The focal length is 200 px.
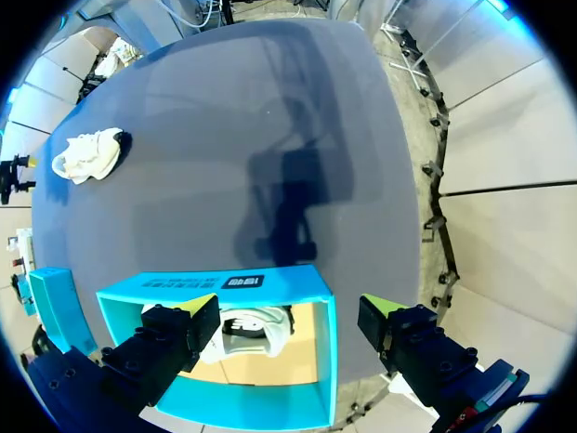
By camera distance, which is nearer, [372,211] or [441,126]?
[372,211]

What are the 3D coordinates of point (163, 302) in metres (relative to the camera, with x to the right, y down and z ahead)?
(-0.157, 0.105, 0.191)

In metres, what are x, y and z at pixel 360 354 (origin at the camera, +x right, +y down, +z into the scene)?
(0.160, 0.308, 0.339)

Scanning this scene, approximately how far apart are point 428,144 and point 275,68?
1.400 metres

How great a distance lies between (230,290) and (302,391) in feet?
1.043

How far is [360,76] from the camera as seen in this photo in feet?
1.128

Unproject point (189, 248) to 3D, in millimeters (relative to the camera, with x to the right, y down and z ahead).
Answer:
(-185, 59, 330)

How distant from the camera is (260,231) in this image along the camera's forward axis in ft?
1.097

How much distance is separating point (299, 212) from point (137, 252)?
35.2 centimetres

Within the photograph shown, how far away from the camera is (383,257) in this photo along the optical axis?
341 millimetres

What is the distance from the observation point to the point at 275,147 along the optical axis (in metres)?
0.336

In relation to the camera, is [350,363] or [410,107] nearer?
[350,363]

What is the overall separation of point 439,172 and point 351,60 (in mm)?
1129

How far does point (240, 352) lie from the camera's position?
0.234 m

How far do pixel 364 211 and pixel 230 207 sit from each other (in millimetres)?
239

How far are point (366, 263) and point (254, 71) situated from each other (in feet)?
1.507

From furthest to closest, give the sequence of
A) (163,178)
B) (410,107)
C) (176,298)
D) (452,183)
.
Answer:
(410,107) > (452,183) > (163,178) > (176,298)

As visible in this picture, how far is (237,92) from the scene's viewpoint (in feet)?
1.099

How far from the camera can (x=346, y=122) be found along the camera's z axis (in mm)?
341

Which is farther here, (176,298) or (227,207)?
(227,207)

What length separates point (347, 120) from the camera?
341mm

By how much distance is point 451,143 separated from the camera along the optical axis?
1011 mm

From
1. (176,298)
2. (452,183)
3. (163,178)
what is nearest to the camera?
(176,298)
